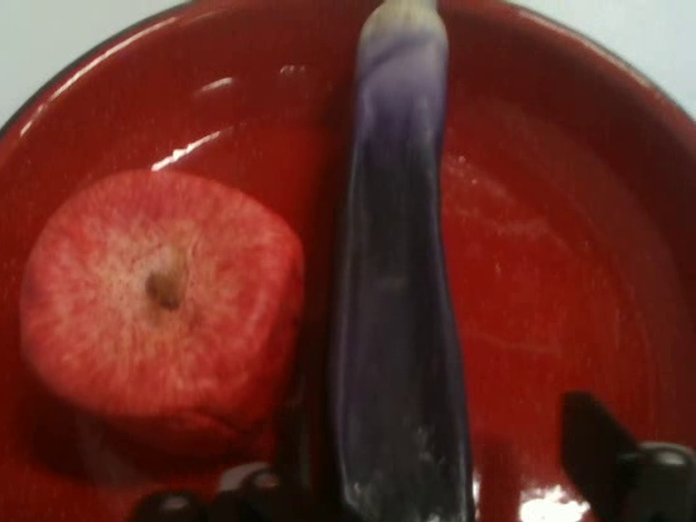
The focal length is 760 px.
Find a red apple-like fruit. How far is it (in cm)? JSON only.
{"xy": [162, 323], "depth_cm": 18.0}
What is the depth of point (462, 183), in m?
0.27
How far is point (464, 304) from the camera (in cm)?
24.8
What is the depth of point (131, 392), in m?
0.17
